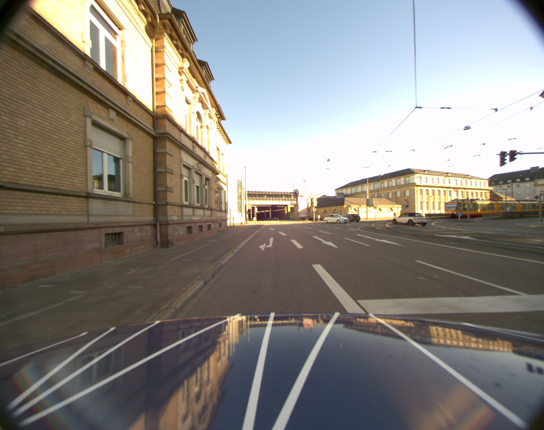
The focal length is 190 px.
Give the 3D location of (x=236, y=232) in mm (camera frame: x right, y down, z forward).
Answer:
(-3430, 1462, 17868)

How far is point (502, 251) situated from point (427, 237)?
161 inches

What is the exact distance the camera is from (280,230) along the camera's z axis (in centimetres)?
2071

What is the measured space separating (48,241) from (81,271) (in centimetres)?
112

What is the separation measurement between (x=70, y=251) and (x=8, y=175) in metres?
2.04

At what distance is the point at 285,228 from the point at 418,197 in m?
54.5

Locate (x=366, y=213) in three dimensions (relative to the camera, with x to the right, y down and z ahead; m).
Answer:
(24.52, -0.97, 49.97)

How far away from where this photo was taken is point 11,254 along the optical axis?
152 inches

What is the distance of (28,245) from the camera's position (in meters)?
4.14

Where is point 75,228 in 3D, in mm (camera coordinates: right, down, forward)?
(-5316, 309, 5136)

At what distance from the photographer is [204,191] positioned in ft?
43.0

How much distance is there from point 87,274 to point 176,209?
15.6 feet

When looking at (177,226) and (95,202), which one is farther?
(177,226)

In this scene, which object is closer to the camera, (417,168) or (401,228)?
(401,228)

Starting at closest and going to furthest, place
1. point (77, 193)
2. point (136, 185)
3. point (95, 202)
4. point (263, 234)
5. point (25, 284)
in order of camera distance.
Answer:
1. point (25, 284)
2. point (77, 193)
3. point (95, 202)
4. point (136, 185)
5. point (263, 234)

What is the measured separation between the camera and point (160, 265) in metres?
6.25

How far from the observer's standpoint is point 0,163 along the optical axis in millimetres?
3788

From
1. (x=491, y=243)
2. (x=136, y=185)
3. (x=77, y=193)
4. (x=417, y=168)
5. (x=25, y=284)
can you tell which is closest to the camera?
(x=25, y=284)

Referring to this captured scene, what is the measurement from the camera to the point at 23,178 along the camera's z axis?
4.12 m

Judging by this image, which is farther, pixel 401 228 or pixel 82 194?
pixel 401 228

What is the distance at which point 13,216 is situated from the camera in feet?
13.0

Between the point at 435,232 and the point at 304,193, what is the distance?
190 feet

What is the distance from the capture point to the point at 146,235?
7.94 metres
